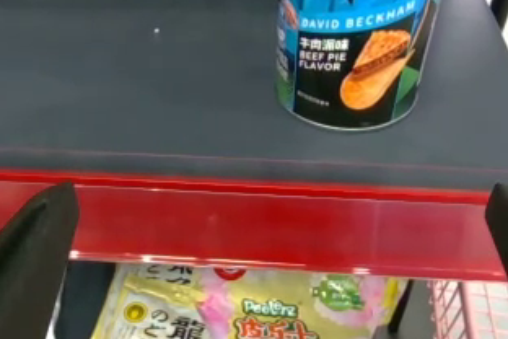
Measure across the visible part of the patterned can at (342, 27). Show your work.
True span: about 6.1 cm
Edge pixels: (277, 27), (432, 27)
Span in the image = 432 - 277 = 155 px
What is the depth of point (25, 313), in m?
0.096
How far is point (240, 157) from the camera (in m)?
0.225
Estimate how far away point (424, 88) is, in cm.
25.4
